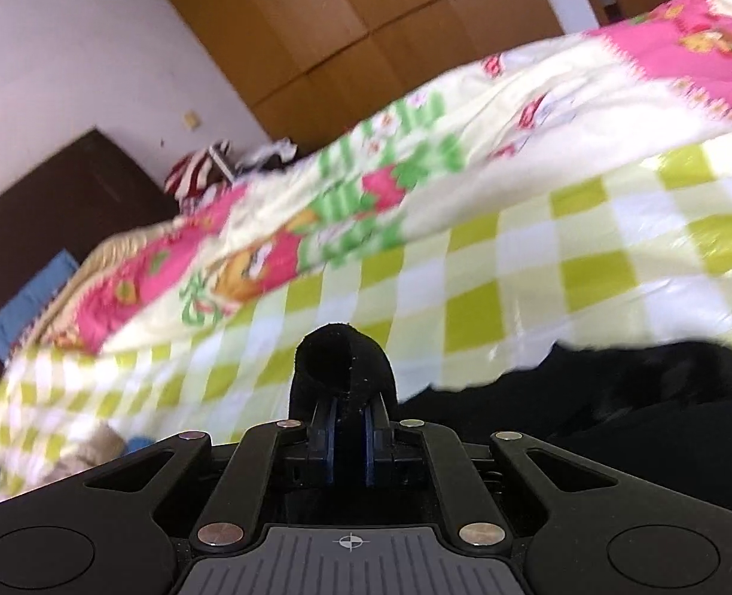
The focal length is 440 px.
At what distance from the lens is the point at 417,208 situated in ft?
1.641

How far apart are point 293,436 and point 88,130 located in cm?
185.2

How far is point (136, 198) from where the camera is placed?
142.4cm

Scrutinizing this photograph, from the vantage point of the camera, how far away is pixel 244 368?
518 millimetres

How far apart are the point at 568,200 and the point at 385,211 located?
0.239 m

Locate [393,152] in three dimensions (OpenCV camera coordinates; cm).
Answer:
(5.4, -27.7, 82.4)

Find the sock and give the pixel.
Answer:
[343,368]

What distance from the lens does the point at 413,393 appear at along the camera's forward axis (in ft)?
1.141

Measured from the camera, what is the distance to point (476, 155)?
635 millimetres

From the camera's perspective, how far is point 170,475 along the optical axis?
6.7 centimetres

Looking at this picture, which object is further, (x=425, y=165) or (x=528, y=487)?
(x=425, y=165)

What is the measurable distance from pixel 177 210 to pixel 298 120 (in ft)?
3.275

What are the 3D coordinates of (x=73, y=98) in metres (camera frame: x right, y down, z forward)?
(-1.173, -0.799, 1.378)

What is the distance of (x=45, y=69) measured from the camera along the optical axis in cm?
126.6

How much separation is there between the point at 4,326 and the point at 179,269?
1.764 feet

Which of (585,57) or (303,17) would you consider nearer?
(585,57)

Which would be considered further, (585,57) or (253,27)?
(253,27)

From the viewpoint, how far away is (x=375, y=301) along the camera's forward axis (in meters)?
0.459
